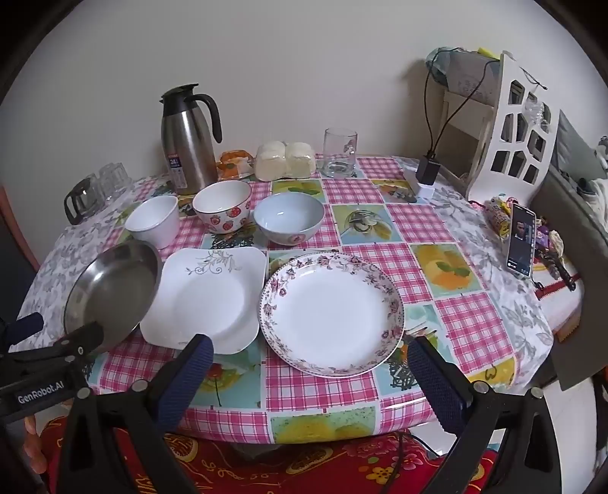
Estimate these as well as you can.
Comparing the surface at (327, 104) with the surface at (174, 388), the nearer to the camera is the surface at (174, 388).
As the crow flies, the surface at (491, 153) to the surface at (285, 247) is 0.581 meters.
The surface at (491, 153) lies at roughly 0.414 meters from the camera.
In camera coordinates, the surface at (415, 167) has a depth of 0.634 meters.
